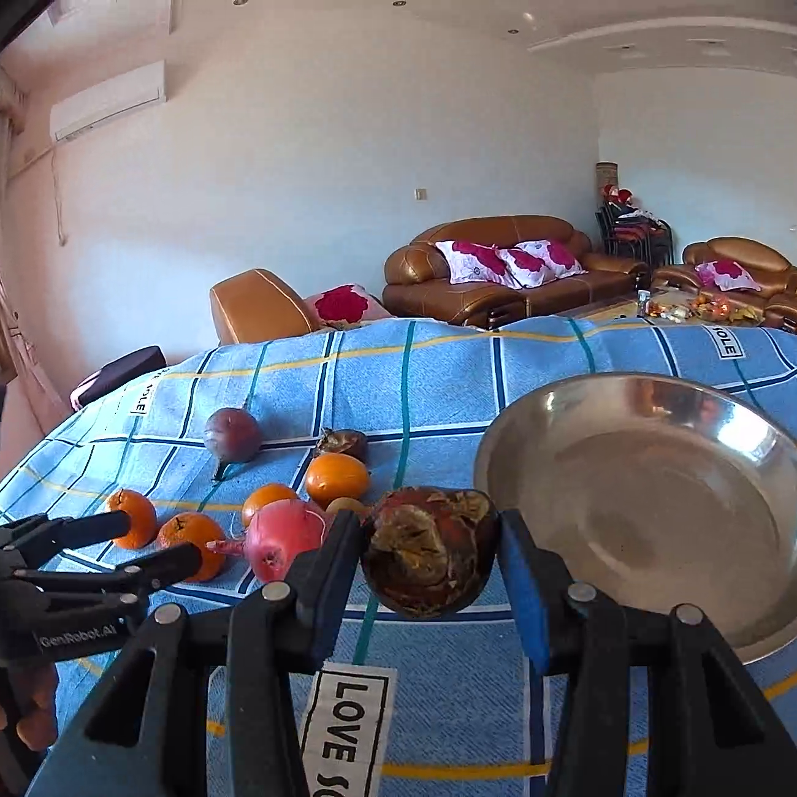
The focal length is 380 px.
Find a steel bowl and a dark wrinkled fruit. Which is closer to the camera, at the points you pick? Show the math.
Steel bowl: at (667, 493), depth ≈ 20.7 cm
Dark wrinkled fruit: at (433, 541), depth ≈ 10.3 cm
Compare the depths: 10.3 < 20.7
Answer: dark wrinkled fruit
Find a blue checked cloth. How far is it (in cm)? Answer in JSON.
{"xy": [474, 726], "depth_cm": 11.5}
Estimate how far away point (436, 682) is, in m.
0.14
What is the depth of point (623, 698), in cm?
4.4
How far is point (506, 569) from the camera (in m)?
0.10
